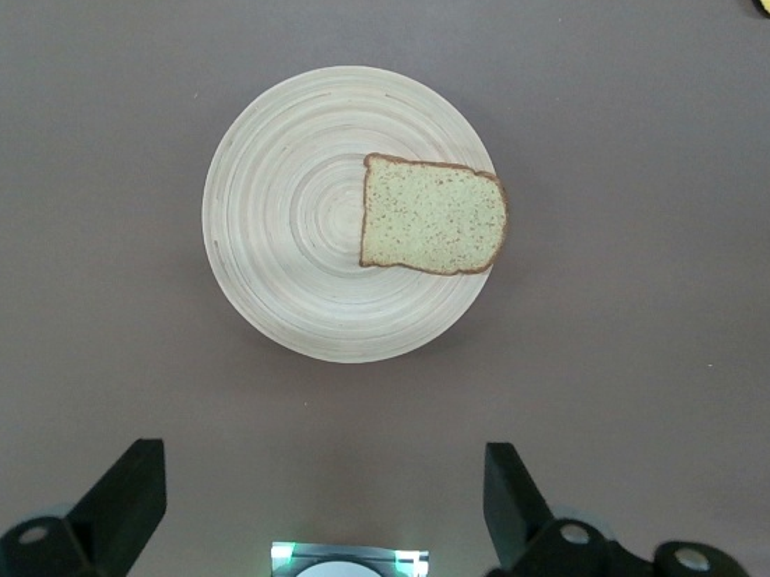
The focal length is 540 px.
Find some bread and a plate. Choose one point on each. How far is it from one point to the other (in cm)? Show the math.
Bread: pixel (433, 214), depth ≈ 53.4 cm
Plate: pixel (284, 182), depth ≈ 56.0 cm
Offset in the image plane ≈ 15.5 cm
Depth offset = 56.0 − 53.4 = 2.6 cm
Total distance = √(offset in the image plane² + depth offset²) = √(15.5² + 2.6²) = 15.7 cm
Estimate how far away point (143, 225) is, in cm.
58.9
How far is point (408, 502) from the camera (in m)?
0.654
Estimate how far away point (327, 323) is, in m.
0.581
